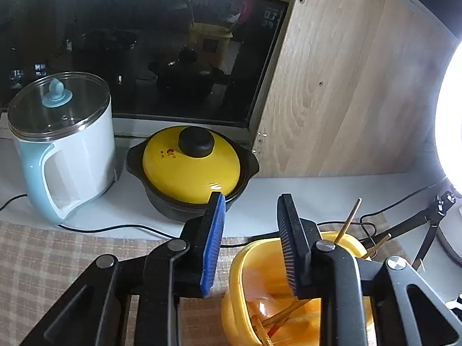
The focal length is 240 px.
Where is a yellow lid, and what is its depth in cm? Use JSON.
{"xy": [187, 173], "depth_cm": 29.4}
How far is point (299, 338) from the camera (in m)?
0.215
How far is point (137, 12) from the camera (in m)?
0.327
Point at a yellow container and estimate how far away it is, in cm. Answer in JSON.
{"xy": [297, 338], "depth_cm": 21.4}
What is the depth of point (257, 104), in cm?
43.9
